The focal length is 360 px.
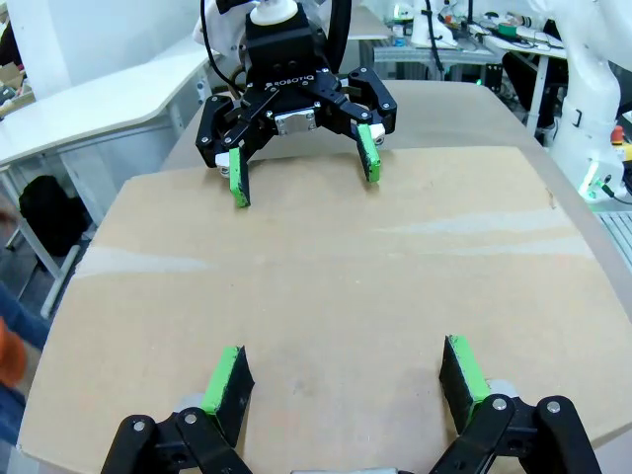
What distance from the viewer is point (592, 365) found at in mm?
125

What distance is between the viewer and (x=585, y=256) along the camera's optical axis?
0.562 ft

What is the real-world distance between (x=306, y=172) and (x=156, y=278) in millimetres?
136

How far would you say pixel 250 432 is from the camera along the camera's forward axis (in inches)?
4.90

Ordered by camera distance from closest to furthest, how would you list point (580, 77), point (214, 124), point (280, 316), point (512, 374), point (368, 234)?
1. point (512, 374)
2. point (280, 316)
3. point (368, 234)
4. point (214, 124)
5. point (580, 77)

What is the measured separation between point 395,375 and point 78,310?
176mm

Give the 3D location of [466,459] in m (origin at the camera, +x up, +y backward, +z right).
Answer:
(-0.053, -0.070, 0.037)

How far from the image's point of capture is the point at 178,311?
0.559ft

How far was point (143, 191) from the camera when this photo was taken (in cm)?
27.3

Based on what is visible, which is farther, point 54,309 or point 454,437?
point 54,309

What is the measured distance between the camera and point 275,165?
280 mm

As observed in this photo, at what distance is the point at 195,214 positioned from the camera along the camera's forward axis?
9.26 inches

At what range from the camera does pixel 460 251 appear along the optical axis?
189mm

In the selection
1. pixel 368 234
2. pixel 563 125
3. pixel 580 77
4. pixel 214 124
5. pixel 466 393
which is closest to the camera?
pixel 466 393

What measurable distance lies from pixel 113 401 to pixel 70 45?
1.766 meters

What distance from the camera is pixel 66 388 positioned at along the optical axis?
136mm

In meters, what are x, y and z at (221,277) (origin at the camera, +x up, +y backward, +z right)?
(-0.019, -0.187, -0.051)

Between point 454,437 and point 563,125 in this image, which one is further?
point 563,125

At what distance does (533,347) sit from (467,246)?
0.074 meters

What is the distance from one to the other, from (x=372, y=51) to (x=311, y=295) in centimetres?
145.0

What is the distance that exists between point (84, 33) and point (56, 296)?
1.314 meters

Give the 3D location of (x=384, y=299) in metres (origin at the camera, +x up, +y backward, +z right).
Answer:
(-0.027, -0.167, 0.033)

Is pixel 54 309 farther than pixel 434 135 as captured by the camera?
Yes
